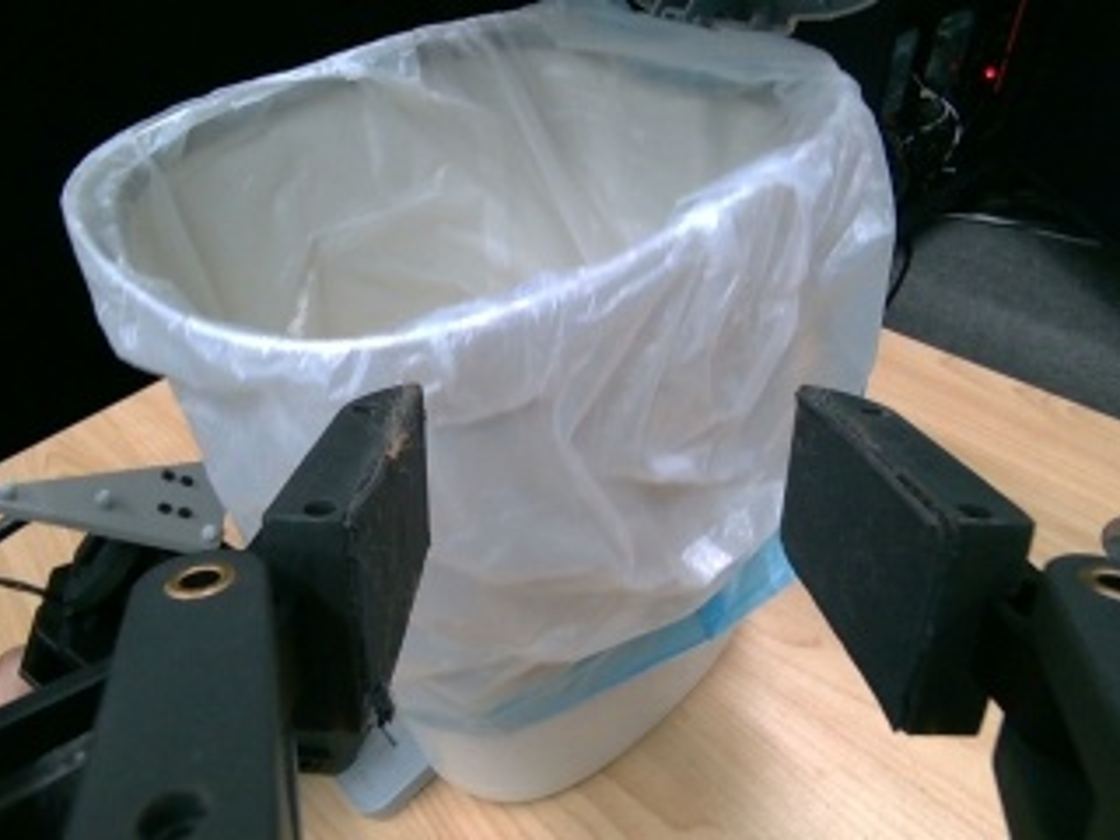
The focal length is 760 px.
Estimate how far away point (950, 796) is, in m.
0.293
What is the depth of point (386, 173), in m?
0.307
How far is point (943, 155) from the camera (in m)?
1.628
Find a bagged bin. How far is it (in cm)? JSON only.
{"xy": [537, 211], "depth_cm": 33.1}
